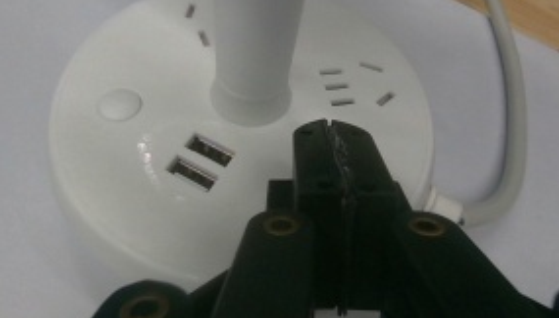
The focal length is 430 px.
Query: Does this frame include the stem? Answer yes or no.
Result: Yes
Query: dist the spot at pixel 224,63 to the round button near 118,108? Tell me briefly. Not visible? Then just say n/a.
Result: approx 35 millimeters
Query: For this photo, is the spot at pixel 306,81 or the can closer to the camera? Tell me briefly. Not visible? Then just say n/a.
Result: n/a
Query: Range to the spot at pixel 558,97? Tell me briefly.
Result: That's 189 millimeters.
